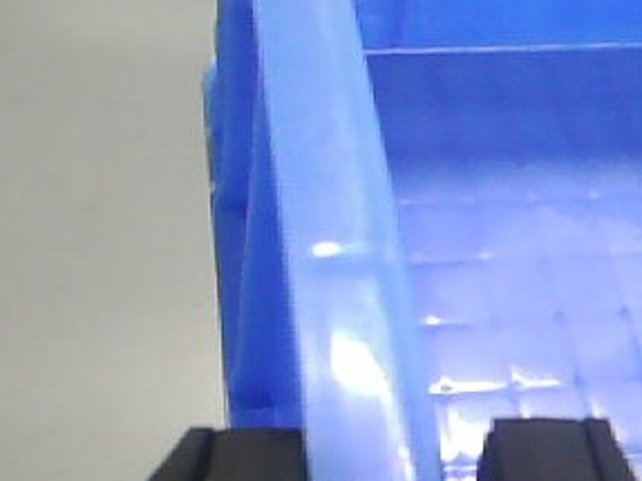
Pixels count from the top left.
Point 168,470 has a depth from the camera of 4.2 in.
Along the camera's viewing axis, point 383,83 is 15.4 in out.
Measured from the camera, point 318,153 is 4.5 in away.
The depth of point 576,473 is 4.0 in.
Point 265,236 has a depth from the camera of 7.7 in.
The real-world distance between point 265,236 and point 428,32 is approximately 8.3 in.
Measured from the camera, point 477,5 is 14.9 in away.
